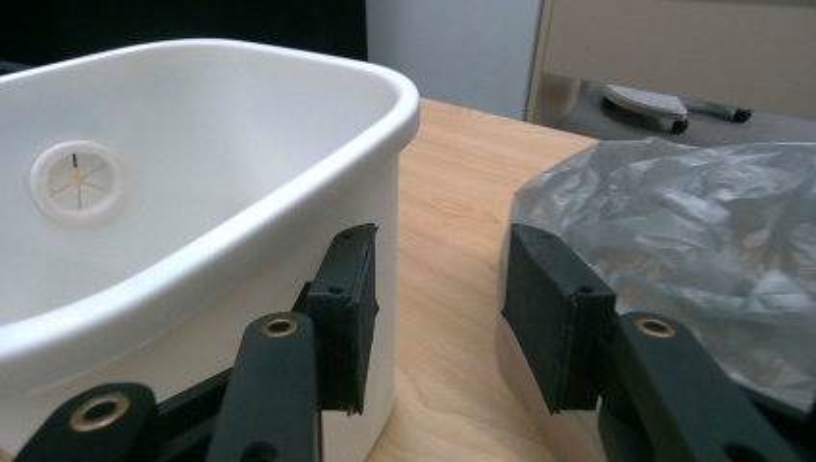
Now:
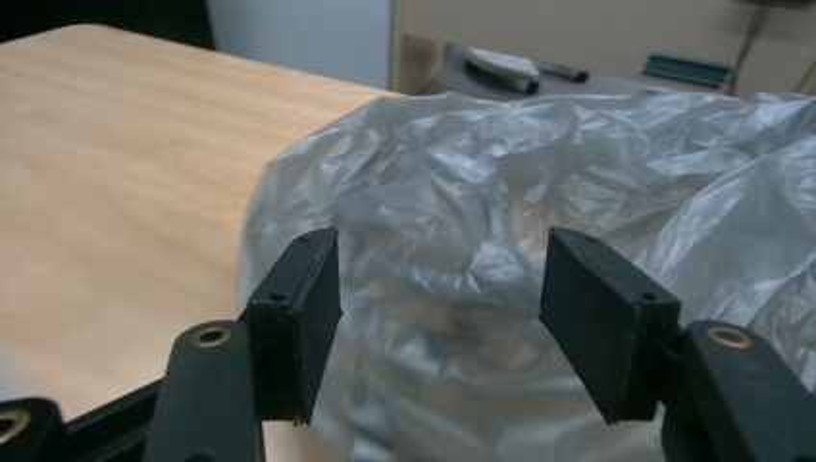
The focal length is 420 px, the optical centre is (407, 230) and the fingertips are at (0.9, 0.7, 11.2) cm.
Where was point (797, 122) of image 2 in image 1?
out of view
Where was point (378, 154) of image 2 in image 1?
[597, 191]
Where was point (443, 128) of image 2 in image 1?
[658, 171]
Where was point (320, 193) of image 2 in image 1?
[553, 220]
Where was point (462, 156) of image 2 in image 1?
[695, 198]
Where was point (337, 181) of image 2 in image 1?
[568, 212]
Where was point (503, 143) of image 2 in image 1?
[732, 188]
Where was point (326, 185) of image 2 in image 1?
[558, 215]
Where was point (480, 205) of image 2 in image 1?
[714, 242]
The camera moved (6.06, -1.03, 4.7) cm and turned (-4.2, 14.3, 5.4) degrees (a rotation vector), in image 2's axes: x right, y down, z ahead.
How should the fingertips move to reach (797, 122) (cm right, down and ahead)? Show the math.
In image 1: out of view, so can't triangulate
Depth: about 17.5 cm
Right of the camera: about 16.4 cm
Down from the camera: about -4.6 cm
Offset = (right, down, depth) - fingertips = (16.4, -4.6, 17.5) - (0.9, 0.7, 11.2) = (15.5, -5.3, 6.3) cm
Would closing now pinch that exact spot? no
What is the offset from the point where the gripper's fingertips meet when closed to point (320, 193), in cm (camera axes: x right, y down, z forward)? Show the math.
In image 1: (553, 220)
Lens distortion: small
Corrected for the turn = (553, 220) rotated by (4.2, -14.3, -5.4) degrees = (440, 182)
Disparity in x = 440 - 320 = 120 px
Pixels from centre = 440 - 407 = 33 px
Depth = (focal length * move right - pixels from centre * move ahead) / disparity = (420 * 6.06 - 33 * 4.7) / 120 = (2545.2 - 155.1) / 120 = 2390.1 / 120 = 19.9 cm
Right of the camera = (x - centre x) * depth / focal length = (320 - 407) * 19.9 / 420 = -4.1 cm
Down from the camera = (y - centre y) * depth / focal length = (193 - 230) * 19.9 / 420 = -1.8 cm
Offset = (right, down, depth) - fingertips = (-4.1, -1.8, 19.9) - (0.9, 0.7, 11.2) = (-5.0, -2.5, 8.7) cm
Would closing now pinch that exact spot? no
